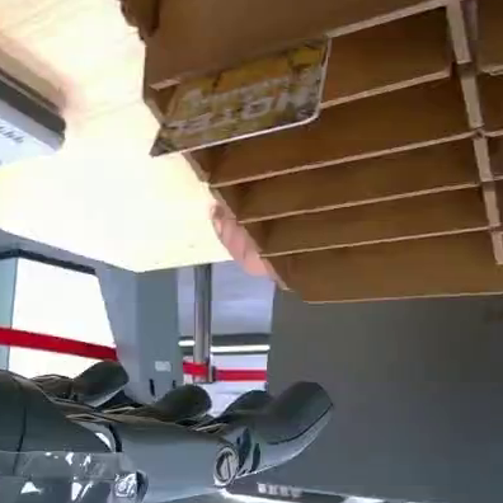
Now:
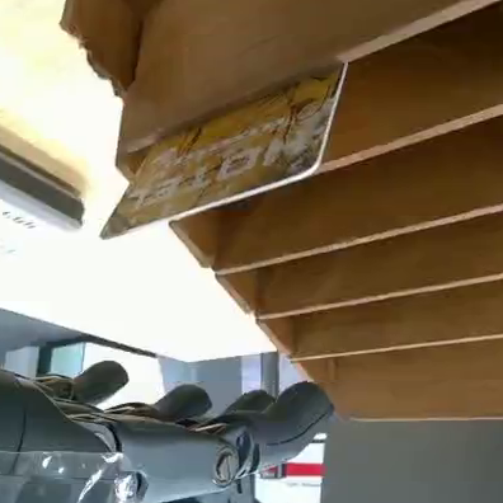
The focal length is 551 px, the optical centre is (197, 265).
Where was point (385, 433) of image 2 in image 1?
[319, 322]
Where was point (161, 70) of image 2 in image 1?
[182, 23]
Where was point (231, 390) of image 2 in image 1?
[167, 301]
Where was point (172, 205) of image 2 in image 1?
[208, 135]
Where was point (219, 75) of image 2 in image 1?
[233, 35]
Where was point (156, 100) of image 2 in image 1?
[179, 48]
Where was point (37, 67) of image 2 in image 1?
out of view
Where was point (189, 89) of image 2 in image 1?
[208, 43]
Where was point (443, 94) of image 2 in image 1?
[393, 62]
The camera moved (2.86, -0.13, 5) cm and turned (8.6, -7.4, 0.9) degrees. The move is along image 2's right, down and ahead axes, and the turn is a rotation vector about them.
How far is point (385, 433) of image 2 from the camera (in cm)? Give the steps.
In image 1: (319, 322)
Lens distortion: small
Corrected for the turn = (319, 322) rotated by (-8.6, 7.4, -0.9) degrees = (403, 409)
Shift in y = 409 − 433 = -24 px
Pixels from centre = 409 − 265 = 144 px
Depth = (focal length × move down − pixels from centre × move ahead) ÷ shift = (551 × (-0.13) − 144 × 5) ÷ (-24) = (-71.63 − 720) ÷ (-24) = -791.63 ÷ (-24) = 33.0 cm
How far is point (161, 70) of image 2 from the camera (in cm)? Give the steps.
In image 1: (182, 23)
Lens distortion: small
Corrected for the turn = (182, 23) rotated by (-8.6, 7.4, -0.9) degrees = (249, 115)
Shift in x = 249 − 161 = 88 px
Pixels from centre = 249 − 197 = 52 px
Depth = (focal length × move right − pixels from centre × move ahead) ÷ shift = (551 × 2.86 − 52 × 5) ÷ 88 = (1575.86 − 260) ÷ 88 = 1315.86 ÷ 88 = 15.0 cm
